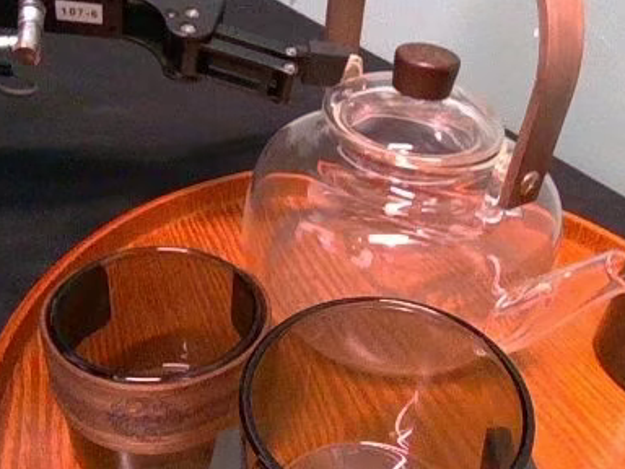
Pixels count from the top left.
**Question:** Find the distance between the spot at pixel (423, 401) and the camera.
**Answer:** roughly 184 mm

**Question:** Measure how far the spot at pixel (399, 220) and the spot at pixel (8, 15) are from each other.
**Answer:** roughly 179 mm

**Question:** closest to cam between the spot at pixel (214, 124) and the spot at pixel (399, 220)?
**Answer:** the spot at pixel (399, 220)

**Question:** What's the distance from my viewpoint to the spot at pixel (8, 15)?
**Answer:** roughly 268 mm

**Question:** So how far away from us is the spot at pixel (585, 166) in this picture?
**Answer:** roughly 482 mm

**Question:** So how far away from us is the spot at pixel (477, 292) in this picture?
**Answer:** roughly 240 mm

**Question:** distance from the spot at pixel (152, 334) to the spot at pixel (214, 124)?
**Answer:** roughly 257 mm

